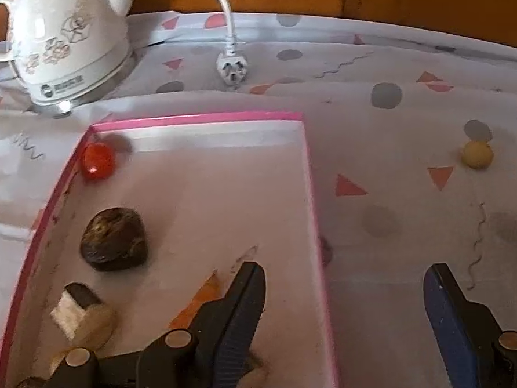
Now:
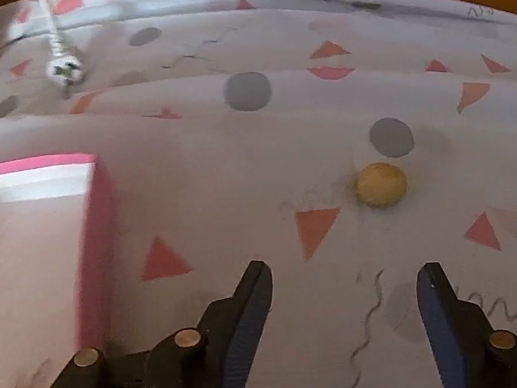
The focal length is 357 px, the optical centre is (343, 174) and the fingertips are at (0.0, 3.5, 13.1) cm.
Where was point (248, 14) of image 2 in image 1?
[366, 47]
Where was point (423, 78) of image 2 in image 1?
[496, 95]
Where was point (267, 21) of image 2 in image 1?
[383, 54]
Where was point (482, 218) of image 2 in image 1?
out of view
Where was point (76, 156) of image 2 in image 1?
[288, 114]
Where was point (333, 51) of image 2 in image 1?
[430, 78]
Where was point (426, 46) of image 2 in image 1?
[492, 78]
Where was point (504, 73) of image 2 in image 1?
out of view
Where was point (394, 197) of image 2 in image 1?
[485, 163]
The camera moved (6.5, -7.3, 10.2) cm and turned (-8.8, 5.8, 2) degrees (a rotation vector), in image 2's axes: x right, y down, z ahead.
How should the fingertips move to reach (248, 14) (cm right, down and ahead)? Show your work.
In image 1: (366, 47)
Lens distortion: too large to triangulate
Estimated depth ≈ 28.2 cm
Right of the camera ≈ -8.2 cm
Down from the camera ≈ -14.0 cm
From the fingertips = (right, down, depth) − fingertips = (-8.2, -14.0, 28.2) − (0.0, 3.5, 13.1) = (-8.2, -17.5, 15.1) cm
If I closed now, would that point be between the fingertips? no
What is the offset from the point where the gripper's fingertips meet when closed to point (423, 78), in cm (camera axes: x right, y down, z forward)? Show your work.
In image 1: (496, 95)
Lens distortion: too large to triangulate
Estimated depth ≈ 24.0 cm
Right of the camera ≈ 5.6 cm
Down from the camera ≈ -6.7 cm
From the fingertips = (right, down, depth) − fingertips = (5.6, -6.7, 24.0) − (0.0, 3.5, 13.1) = (5.6, -10.2, 10.9) cm
If I closed now, would that point be between the fingertips? no
